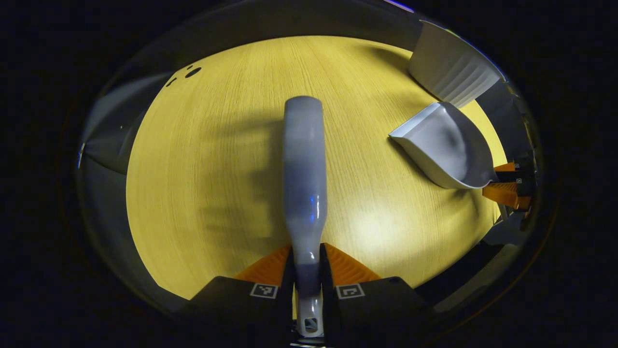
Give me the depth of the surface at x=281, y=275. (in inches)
Somewhere near 3 inches.
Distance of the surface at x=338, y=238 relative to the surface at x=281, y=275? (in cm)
approx 8 centimetres
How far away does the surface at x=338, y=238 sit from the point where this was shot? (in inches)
Roughly 6 inches from the viewpoint.
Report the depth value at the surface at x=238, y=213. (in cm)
Around 15 centimetres.
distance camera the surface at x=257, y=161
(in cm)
15 centimetres from the camera.
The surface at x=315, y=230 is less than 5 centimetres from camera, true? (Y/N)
N
